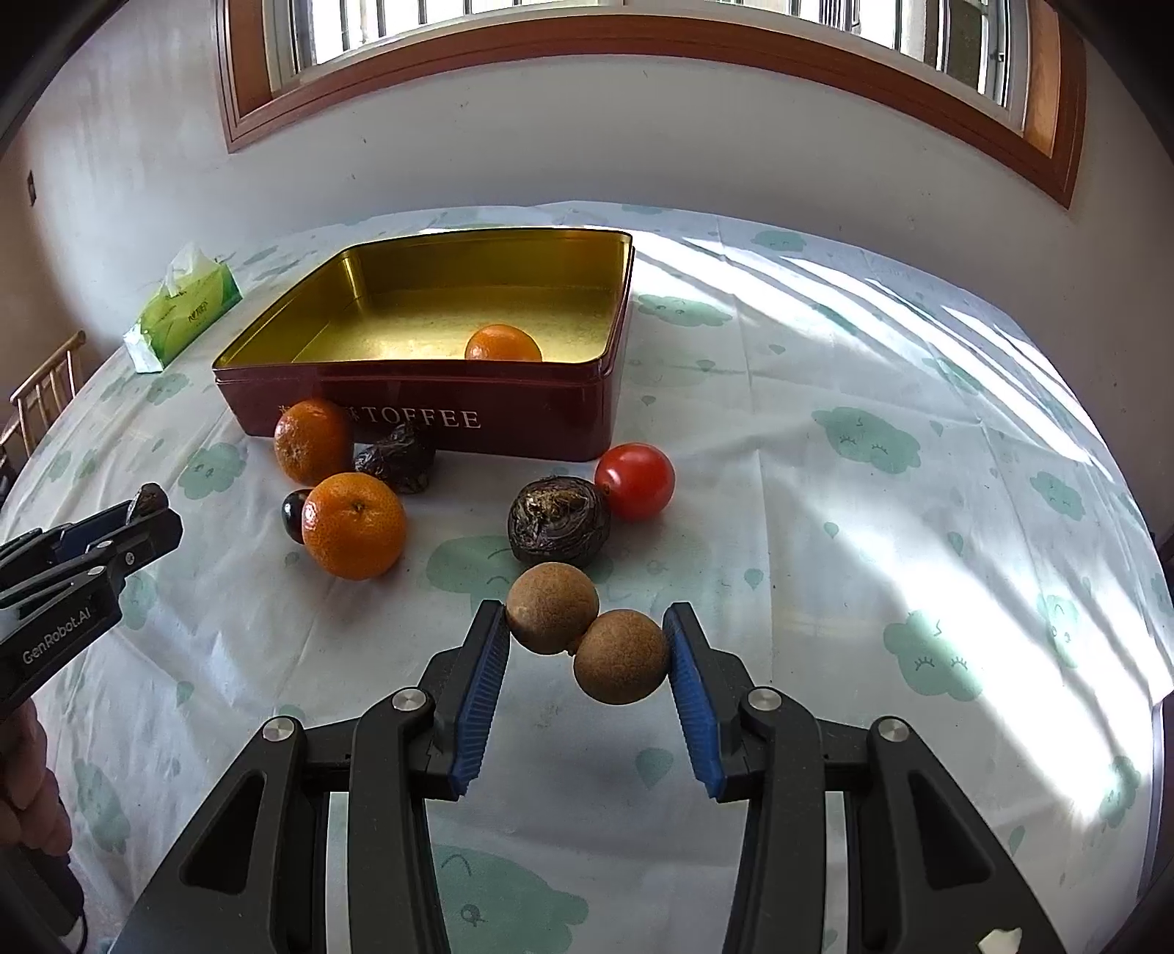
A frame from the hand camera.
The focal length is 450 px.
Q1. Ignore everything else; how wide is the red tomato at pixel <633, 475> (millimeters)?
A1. 28

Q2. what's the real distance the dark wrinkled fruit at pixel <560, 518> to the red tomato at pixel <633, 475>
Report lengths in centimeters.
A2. 3.2

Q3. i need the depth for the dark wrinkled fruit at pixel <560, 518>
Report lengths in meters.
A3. 0.154

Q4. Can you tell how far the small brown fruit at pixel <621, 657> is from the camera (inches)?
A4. 4.0

